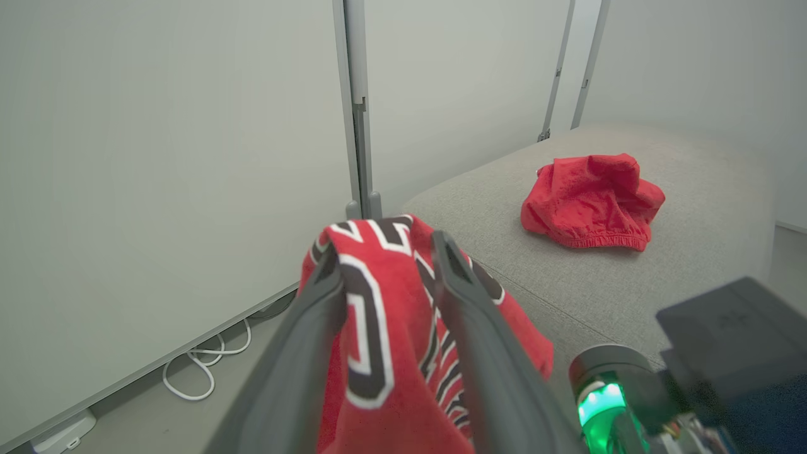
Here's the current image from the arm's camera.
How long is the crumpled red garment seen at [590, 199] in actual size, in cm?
~18.6 cm
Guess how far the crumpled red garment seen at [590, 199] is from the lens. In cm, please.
~42.9 cm
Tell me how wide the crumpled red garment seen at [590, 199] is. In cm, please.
~12.5 cm
